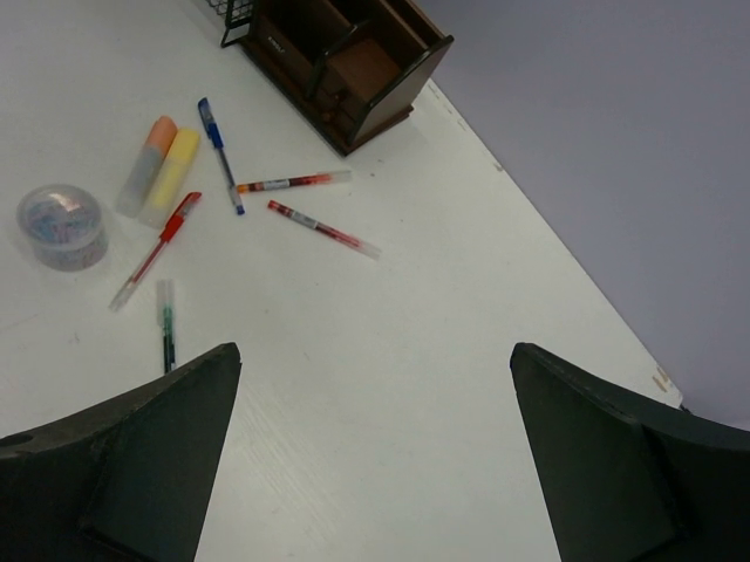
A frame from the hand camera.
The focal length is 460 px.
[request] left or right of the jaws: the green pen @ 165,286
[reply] left
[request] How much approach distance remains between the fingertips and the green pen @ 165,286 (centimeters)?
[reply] 21.4
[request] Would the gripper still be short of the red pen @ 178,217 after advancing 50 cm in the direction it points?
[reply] nope
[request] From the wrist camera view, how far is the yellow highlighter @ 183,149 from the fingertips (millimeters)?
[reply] 425
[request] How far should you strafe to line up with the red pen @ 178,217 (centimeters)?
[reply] 20.1 to the left
